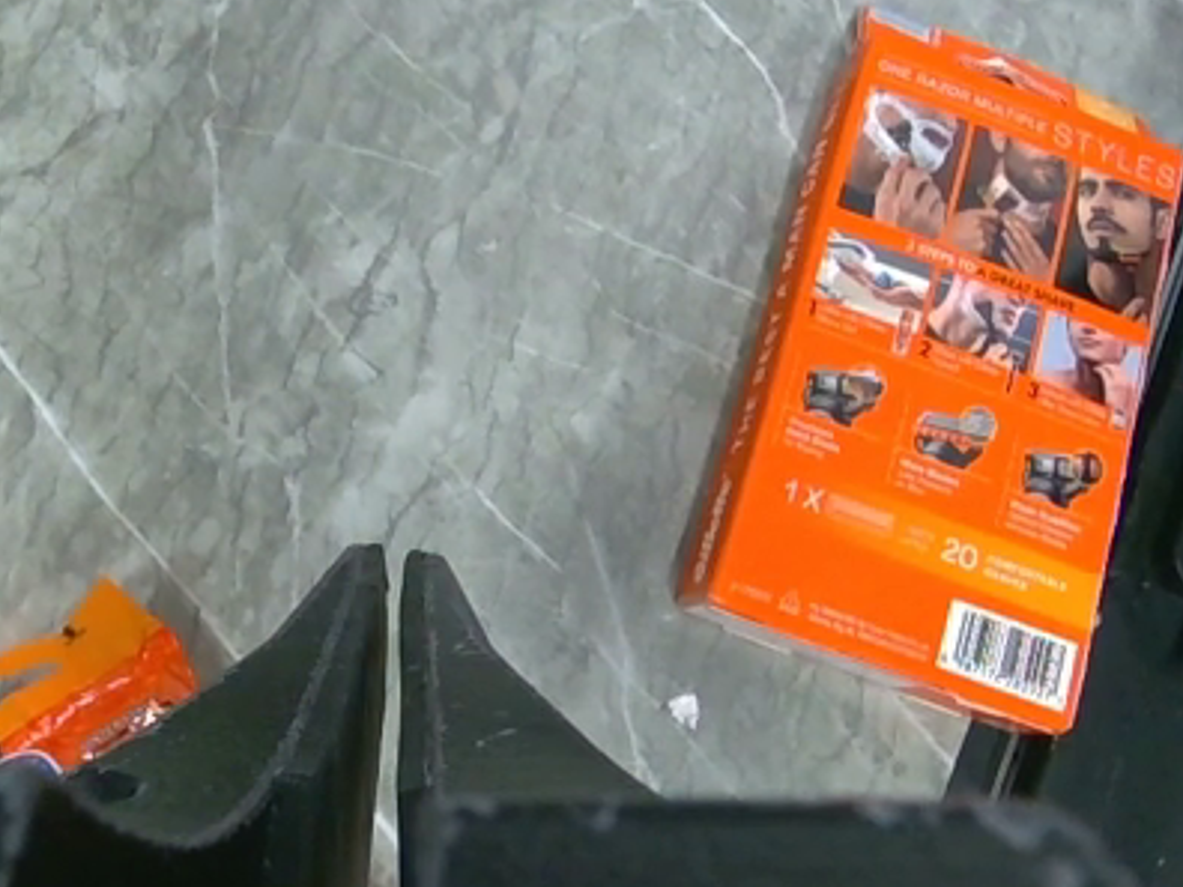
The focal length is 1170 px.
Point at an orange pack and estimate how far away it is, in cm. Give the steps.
Location: (912, 491)
Edges: (767, 312), (1131, 427)
Size in the image = √((1131 - 767)² + (427 - 312)²) = 382 px
Physical size ≈ 10.3 cm
Distance from the camera = focal length · physical size / size in the image = 1170 · 10.3 / 382 = 31.5 cm
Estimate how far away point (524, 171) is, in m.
0.338
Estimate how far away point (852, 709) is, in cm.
31.3
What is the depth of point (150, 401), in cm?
31.2
